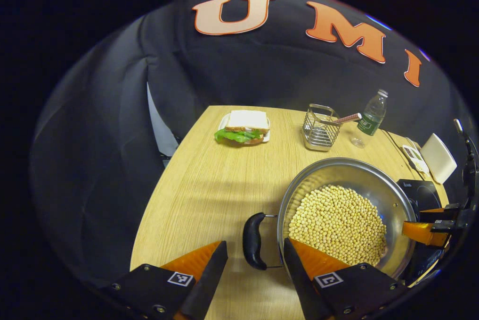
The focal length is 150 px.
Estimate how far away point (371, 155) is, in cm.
34.9
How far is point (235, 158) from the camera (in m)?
0.300
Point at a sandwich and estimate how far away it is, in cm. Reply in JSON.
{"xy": [246, 129], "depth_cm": 30.8}
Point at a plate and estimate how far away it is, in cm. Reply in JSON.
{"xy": [266, 137], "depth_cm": 34.3}
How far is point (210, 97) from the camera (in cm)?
51.2
